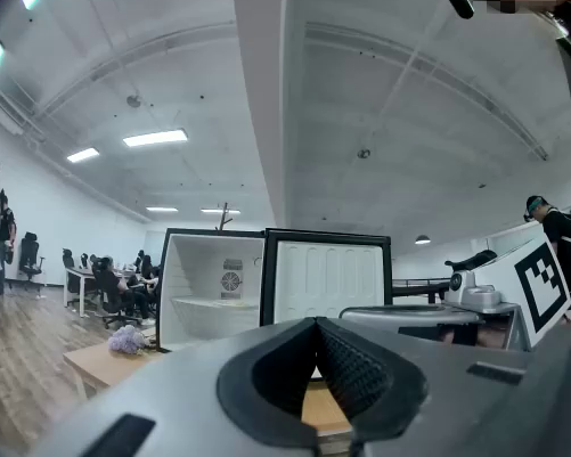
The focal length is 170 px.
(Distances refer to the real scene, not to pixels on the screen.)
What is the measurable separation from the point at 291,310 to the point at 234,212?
18.631 feet

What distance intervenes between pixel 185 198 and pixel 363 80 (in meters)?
5.601

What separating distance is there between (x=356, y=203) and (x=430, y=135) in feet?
8.365

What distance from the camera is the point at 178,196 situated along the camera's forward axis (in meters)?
5.139

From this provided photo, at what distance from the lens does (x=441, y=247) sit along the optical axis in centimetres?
465.0

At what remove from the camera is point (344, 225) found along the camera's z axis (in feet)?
17.312

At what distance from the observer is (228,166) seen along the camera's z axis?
3922 mm

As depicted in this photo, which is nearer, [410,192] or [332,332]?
[332,332]

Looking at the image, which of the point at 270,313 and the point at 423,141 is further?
the point at 423,141

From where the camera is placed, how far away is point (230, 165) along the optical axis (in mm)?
3895

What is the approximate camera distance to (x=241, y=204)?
5.428 metres

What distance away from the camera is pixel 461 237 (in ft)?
14.617

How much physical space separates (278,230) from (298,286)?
0.174m

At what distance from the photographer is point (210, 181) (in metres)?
4.482

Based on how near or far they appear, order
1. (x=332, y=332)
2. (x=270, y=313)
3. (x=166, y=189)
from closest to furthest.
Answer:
(x=332, y=332) → (x=270, y=313) → (x=166, y=189)

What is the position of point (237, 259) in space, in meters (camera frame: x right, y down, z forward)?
(-0.214, 0.135, 0.753)

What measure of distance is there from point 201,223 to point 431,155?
7.234 metres

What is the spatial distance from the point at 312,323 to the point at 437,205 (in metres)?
5.554

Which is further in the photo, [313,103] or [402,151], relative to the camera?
[402,151]

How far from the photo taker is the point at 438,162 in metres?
2.531

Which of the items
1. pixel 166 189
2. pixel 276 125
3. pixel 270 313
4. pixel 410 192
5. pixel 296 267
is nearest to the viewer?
pixel 270 313

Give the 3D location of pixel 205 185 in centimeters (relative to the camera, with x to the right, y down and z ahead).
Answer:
(-223.3, -120.7, 462.6)

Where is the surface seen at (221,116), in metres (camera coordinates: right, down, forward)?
(-1.120, -1.890, 2.624)
